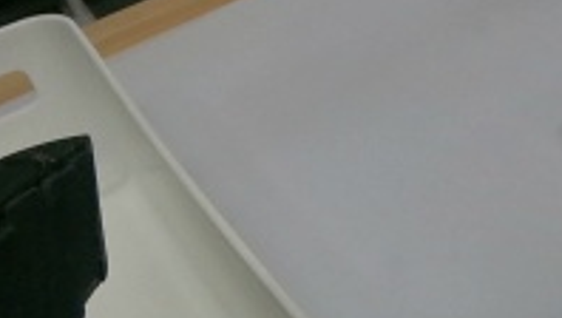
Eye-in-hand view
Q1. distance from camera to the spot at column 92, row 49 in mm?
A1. 276 millimeters.

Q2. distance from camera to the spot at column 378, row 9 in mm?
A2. 438 millimeters.

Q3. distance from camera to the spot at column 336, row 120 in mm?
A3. 357 millimeters.

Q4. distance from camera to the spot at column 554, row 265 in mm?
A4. 262 millimeters.

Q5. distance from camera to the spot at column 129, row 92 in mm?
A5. 415 millimeters.

